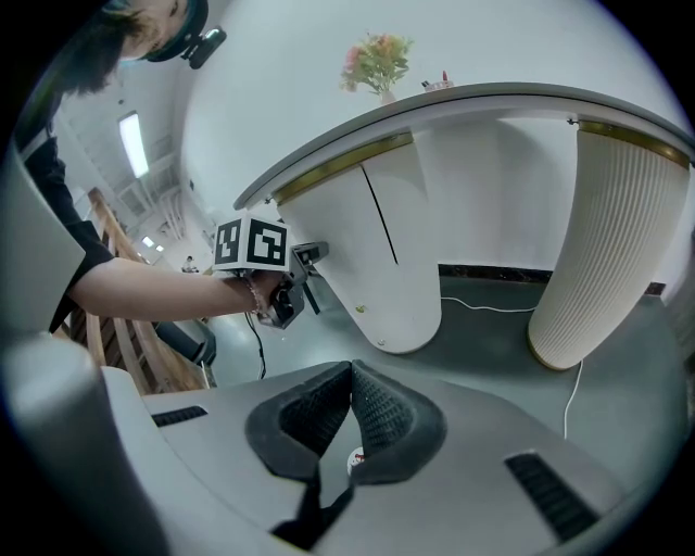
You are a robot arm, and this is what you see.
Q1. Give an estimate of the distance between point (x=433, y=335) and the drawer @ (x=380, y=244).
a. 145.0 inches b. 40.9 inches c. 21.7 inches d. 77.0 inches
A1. c. 21.7 inches

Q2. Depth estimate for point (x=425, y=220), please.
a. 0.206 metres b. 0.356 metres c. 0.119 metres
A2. b. 0.356 metres

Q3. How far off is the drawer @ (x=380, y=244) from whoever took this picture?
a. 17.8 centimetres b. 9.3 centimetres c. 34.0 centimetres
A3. c. 34.0 centimetres

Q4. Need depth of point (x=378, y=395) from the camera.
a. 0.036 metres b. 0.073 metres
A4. b. 0.073 metres

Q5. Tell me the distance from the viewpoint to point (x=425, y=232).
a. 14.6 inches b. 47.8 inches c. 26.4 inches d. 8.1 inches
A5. a. 14.6 inches

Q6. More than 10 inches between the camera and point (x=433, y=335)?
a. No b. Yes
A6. b. Yes

